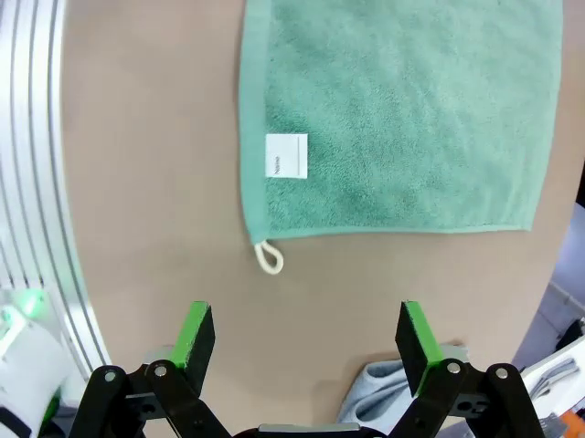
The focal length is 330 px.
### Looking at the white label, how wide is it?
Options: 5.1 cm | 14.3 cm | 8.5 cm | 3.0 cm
3.0 cm

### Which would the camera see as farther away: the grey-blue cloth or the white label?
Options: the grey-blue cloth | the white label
the grey-blue cloth

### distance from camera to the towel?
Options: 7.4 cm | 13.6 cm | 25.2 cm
25.2 cm

